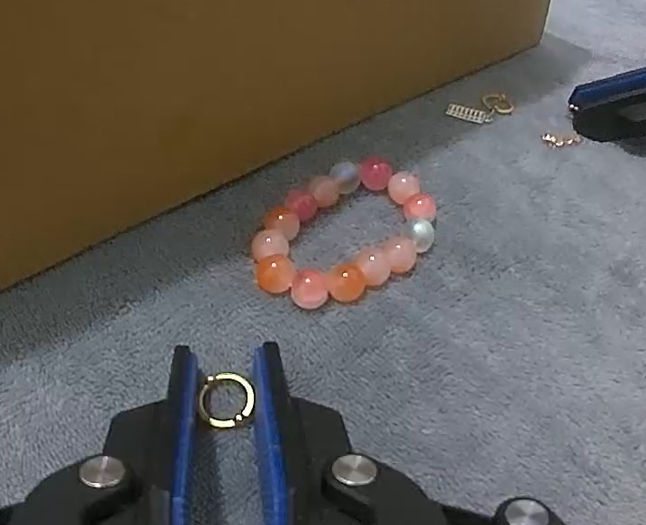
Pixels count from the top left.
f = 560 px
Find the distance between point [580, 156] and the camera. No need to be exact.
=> about 19 cm
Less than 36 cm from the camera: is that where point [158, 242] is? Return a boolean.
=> true
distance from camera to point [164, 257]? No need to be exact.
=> about 15 cm
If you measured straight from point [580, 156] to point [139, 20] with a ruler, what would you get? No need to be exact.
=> about 16 cm
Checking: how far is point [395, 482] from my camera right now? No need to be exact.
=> about 8 cm
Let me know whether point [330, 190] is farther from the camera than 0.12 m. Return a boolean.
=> true
